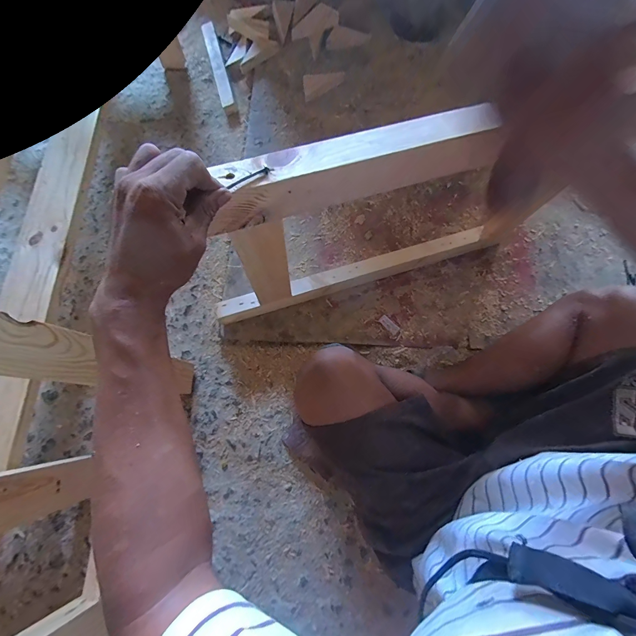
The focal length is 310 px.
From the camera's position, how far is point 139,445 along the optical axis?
236 millimetres

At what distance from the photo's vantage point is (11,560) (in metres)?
0.559

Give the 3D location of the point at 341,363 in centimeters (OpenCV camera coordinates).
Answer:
(3.2, 6.2, 42.4)

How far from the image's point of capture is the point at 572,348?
54.3 cm

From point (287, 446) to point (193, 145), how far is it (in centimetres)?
81.8

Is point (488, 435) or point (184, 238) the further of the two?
point (488, 435)

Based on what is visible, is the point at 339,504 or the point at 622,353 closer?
the point at 622,353

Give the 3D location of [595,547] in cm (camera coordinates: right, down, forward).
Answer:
(17.5, 14.4, 19.5)

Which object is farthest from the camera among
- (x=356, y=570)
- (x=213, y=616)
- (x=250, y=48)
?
(x=250, y=48)

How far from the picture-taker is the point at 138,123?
2.798 feet

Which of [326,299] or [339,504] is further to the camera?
[326,299]

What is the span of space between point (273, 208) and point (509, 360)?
52.0 centimetres

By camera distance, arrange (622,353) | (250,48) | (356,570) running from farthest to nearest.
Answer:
(250,48)
(356,570)
(622,353)

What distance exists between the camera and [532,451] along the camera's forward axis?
48.2cm

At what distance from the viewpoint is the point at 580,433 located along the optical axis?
0.479 metres

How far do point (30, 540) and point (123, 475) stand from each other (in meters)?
0.600

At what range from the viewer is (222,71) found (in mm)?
876

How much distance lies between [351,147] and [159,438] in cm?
32.7

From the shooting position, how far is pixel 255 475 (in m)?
0.612

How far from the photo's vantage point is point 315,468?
1.973 feet

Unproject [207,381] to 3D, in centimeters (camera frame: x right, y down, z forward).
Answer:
(-23.8, 13.7, 66.6)

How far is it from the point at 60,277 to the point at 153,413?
19.84 inches

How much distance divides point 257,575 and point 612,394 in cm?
66.3
